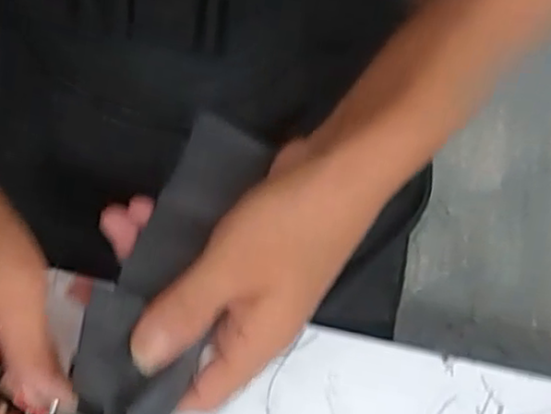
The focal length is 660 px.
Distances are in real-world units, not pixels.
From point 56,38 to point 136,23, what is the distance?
1.92 inches

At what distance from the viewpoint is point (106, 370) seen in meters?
0.234

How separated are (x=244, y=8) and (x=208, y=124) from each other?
0.072 metres

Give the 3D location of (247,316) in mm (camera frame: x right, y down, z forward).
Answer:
(-11, 41, 246)

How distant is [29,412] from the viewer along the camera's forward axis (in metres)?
0.239

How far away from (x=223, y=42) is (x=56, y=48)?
93mm

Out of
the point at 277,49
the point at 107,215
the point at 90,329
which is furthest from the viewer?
the point at 277,49

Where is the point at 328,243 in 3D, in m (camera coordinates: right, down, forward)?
(0.019, 0.014, 0.250)

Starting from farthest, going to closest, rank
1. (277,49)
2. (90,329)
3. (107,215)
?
(277,49) > (107,215) > (90,329)

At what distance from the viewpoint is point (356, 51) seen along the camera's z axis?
0.365m

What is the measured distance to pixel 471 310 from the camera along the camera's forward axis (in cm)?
121.2

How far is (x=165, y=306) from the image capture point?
0.243 m

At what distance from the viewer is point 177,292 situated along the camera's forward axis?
0.243 m

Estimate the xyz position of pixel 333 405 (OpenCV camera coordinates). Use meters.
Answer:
(0.030, 0.104, 0.344)

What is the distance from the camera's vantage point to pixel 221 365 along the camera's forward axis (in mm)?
253

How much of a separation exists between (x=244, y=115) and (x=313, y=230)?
0.116m

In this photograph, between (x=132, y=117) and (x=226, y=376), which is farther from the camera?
(x=132, y=117)

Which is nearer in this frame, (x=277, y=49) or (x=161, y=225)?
(x=161, y=225)

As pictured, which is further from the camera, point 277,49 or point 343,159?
point 277,49

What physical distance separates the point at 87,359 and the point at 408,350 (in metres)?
0.190

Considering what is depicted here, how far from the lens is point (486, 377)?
35.5cm

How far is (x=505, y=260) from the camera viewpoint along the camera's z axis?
125.7 cm

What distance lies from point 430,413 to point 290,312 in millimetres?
142
